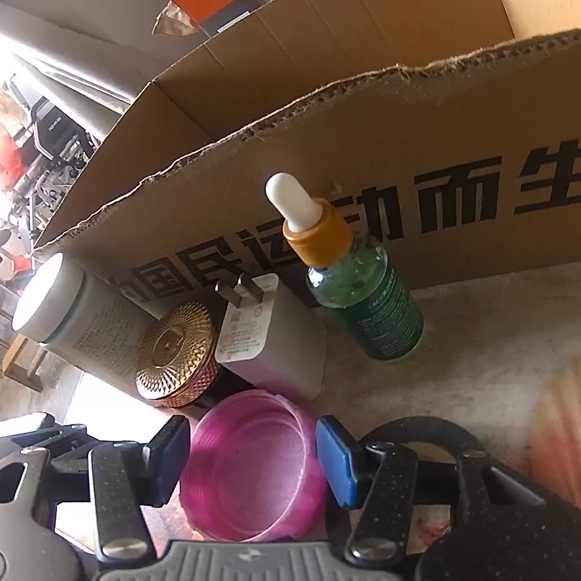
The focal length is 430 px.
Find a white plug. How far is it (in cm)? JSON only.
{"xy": [271, 339], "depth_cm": 17.9}
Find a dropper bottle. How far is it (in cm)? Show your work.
Position in the image: (352, 277)
Edge pixels: (311, 292), (368, 237)
Span in pixels = sqrt((368 - 311)^2 + (292 - 237)^2) = 79 px
Real span: about 3.0 cm
Depth = focal length * real span / span in pixels = 430 * 3.0 / 79 = 16.3 cm
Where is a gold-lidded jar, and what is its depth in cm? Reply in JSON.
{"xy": [176, 356], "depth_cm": 21.5}
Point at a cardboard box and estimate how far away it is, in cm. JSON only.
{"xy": [462, 117], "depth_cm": 10.7}
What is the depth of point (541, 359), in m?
0.142
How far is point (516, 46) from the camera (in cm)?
7.9
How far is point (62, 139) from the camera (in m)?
1.599
